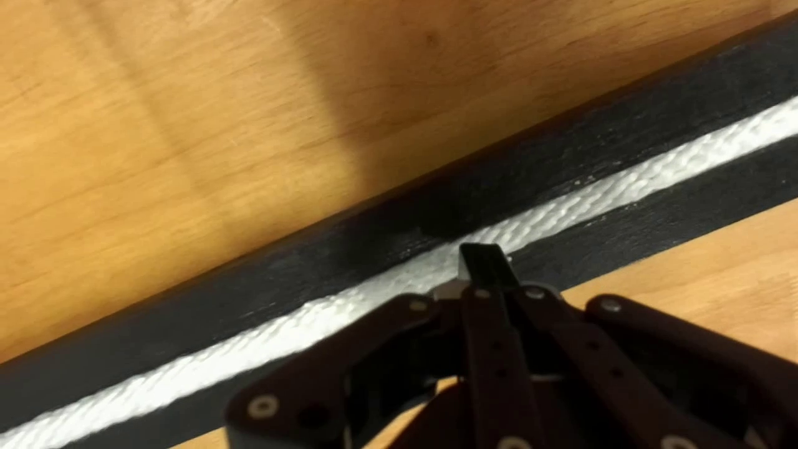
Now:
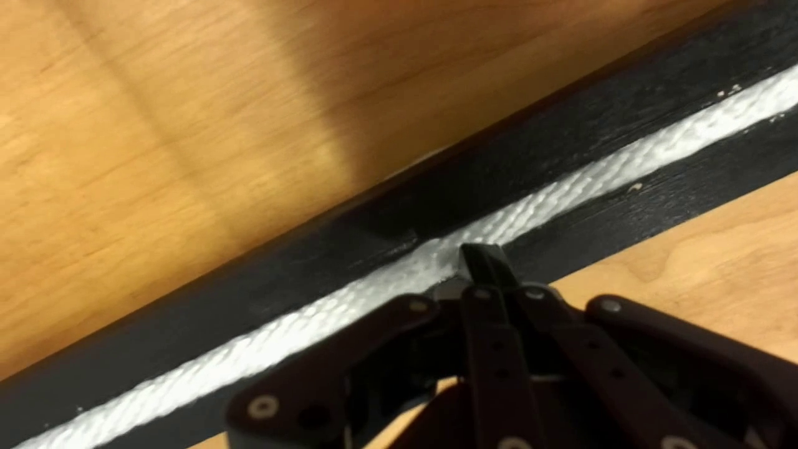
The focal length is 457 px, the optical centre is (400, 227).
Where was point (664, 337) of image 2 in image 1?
on the gripper
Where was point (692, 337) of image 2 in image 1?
on the gripper
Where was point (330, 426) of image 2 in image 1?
on the gripper
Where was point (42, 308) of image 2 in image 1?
out of view
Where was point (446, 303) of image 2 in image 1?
on the gripper
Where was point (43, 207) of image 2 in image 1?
out of view
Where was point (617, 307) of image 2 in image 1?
on the gripper
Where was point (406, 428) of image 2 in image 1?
on the gripper
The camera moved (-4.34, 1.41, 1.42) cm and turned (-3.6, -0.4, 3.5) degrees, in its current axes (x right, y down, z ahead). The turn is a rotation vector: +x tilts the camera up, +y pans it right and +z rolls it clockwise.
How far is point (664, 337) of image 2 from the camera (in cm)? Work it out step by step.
Same point in image 1: it moves with the camera, so can't triangulate
Depth by eye ≈ 10.7 cm
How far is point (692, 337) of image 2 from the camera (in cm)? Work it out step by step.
Same point in image 1: it moves with the camera, so can't triangulate
Depth by eye ≈ 10.7 cm
